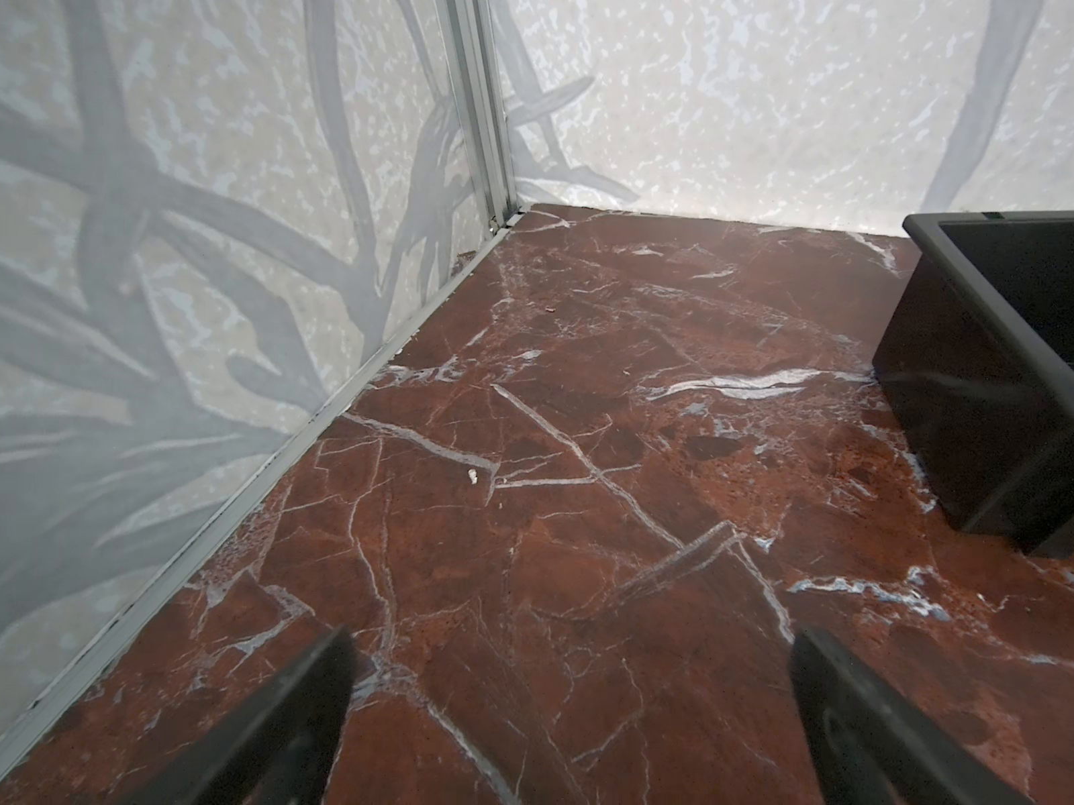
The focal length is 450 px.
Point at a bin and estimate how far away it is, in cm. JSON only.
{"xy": [1046, 390], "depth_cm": 13.8}
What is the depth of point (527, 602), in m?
0.184
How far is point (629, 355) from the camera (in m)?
0.280
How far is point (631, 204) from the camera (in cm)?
45.0
